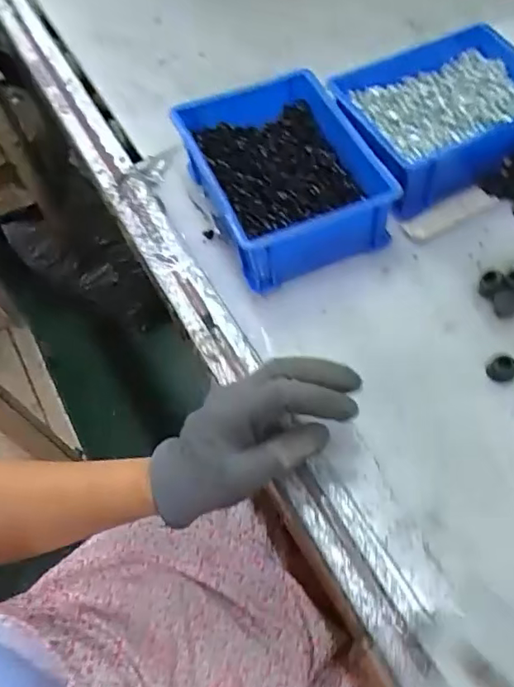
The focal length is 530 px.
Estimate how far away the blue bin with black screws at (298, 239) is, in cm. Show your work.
Opposite edges: (259, 83), (328, 264)
Actual size: about 18.6 cm
Size in pixels = sqrt((328 - 259)^2 + (264 - 83)^2) = 194 px
Distance = focal length * actual size / size in pixels = 530 * 18.6 / 194 = 50.8 cm
